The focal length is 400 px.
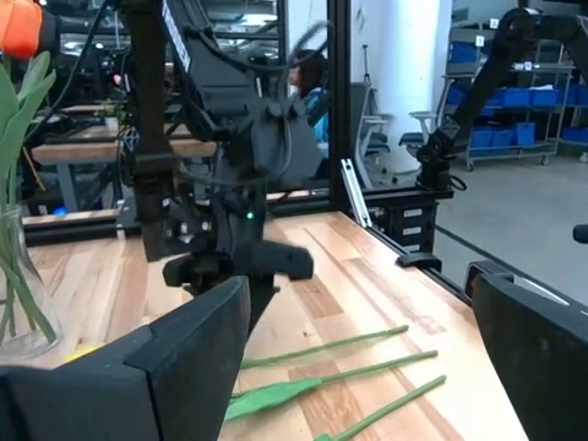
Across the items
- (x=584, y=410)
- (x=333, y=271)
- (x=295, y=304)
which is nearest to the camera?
(x=584, y=410)

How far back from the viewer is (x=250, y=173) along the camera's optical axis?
347mm

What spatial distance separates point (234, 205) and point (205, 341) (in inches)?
11.93

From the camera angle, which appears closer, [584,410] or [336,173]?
[584,410]

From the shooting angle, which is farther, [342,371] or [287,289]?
[287,289]

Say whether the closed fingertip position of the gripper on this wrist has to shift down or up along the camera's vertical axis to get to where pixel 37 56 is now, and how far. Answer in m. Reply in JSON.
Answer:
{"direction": "up", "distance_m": 0.159}

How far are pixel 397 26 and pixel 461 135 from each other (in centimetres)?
327.4

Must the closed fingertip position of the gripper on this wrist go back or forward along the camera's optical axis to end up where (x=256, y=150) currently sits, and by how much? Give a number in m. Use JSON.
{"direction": "forward", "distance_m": 0.230}

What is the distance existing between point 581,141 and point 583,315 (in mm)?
5614

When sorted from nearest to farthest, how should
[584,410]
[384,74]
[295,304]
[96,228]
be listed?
1. [584,410]
2. [295,304]
3. [96,228]
4. [384,74]

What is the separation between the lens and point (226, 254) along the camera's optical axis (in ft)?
1.239

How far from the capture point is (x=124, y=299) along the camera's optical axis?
535mm

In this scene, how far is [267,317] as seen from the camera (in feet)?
1.544

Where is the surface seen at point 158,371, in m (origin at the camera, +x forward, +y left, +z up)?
(0.062, 0.021, -0.023)

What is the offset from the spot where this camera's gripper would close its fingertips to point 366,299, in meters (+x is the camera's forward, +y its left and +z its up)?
(0.390, -0.073, -0.080)

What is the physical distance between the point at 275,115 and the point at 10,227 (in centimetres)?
27.5

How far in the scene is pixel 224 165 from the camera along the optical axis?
0.371 m

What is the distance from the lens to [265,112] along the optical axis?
1.144 feet

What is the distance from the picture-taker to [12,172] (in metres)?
0.387

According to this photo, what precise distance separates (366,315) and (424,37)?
3778mm

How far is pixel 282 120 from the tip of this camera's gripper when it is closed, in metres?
0.269

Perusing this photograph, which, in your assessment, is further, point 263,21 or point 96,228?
point 263,21

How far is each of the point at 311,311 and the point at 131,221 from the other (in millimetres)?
437

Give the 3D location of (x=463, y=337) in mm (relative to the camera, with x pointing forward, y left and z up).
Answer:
(412, -184, -127)

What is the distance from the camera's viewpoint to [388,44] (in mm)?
3679

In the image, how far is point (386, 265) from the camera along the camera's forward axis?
58.9 cm

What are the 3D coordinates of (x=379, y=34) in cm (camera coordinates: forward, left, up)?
(369.6, -80.8, 175.3)
